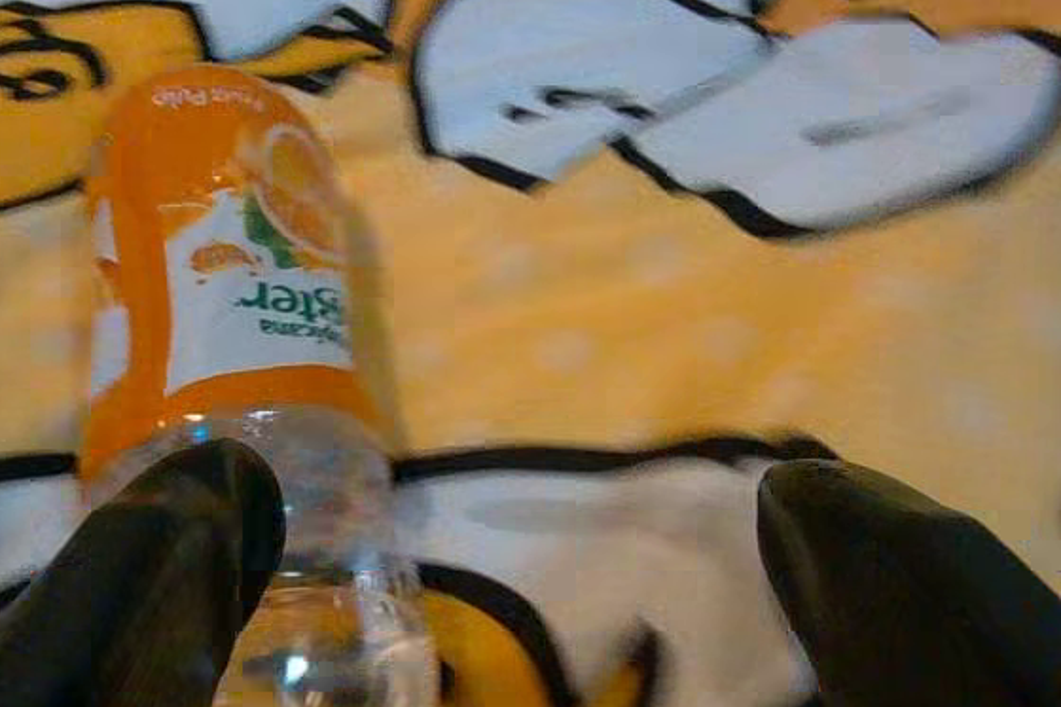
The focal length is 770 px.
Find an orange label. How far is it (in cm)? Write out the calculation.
Location: (216, 211)
Opposite edges: (98, 277), (345, 246)
Span in the image = √((345 − 98)² + (277 − 246)²) = 249 px
True span ≈ 4.9 cm
Distance from the camera = focal length × true span ÷ span in the image = 770 × 4.9 ÷ 249 = 15.2 cm
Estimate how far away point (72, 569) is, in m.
0.066
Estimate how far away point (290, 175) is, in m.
0.162
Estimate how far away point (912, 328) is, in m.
0.172
